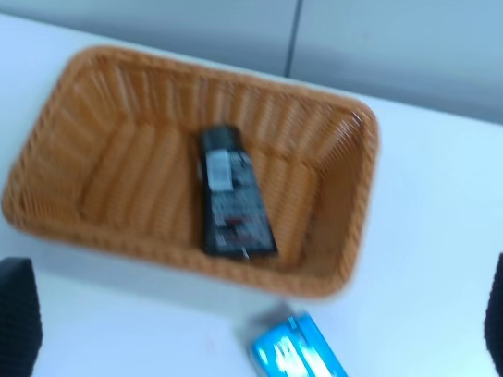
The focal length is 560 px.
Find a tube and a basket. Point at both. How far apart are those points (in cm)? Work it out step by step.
Tube: at (231, 193), depth ≈ 50.3 cm
Basket: at (61, 146), depth ≈ 51.4 cm
Offset across the image ≈ 16.2 cm
Depth offset = 51.4 − 50.3 = 1.1 cm
Total distance = √(offset across the image² + depth offset²) = √(16.2² + 1.1²) = 16.2 cm
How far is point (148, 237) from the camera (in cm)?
52.1
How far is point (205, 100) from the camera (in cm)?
53.9
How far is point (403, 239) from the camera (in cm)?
55.5
